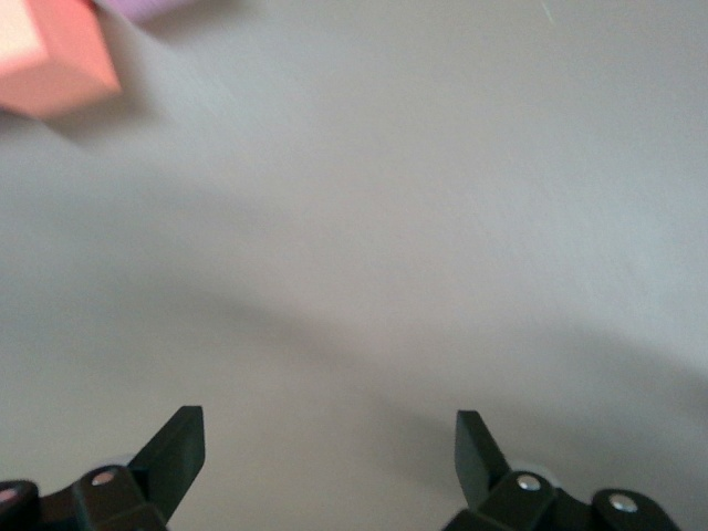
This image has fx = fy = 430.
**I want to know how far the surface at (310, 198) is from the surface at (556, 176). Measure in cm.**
approximately 15.5 centimetres

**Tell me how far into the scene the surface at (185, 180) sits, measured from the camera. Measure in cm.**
approximately 27.8 centimetres

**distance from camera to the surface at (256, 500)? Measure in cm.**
approximately 30.2 centimetres

